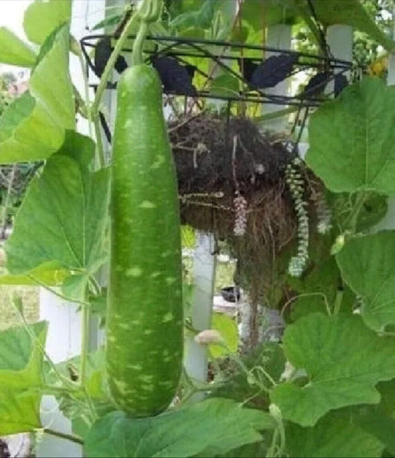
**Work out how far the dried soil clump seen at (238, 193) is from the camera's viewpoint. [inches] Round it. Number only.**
78

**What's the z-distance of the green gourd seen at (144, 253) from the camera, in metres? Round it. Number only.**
1.65

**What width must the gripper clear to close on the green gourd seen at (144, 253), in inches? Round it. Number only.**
3

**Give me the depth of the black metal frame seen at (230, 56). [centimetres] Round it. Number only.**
213

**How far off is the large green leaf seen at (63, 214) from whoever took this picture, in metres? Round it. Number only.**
1.78

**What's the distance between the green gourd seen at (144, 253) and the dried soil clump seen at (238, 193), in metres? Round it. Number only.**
0.37

